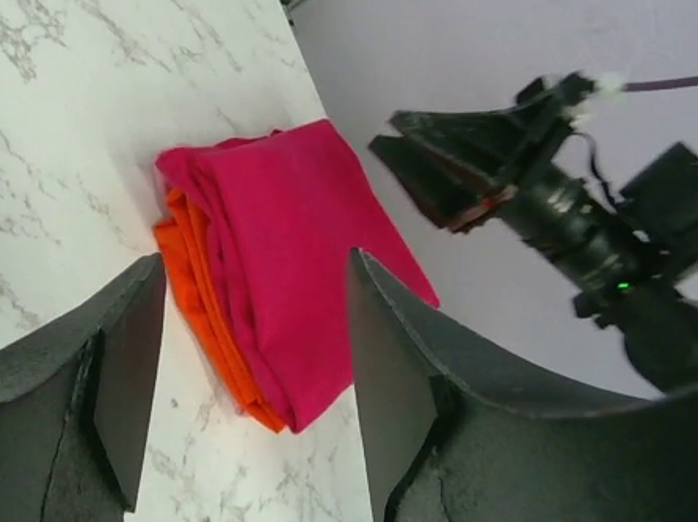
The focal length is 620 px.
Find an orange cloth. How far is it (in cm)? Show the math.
Location: (179, 234)
Endpoints: (168, 196), (249, 415)
Apparent size = √((249 − 168)² + (415 − 196)²) = 233 px
Real size ≈ 17.5 cm
Distance from the camera = focal length × real size ÷ apparent size = 620 × 17.5 ÷ 233 = 46.6 cm
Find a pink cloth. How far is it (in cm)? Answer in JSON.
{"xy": [287, 199], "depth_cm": 51.4}
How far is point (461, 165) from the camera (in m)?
0.406
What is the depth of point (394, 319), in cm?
10.2
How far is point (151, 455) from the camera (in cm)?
40.8
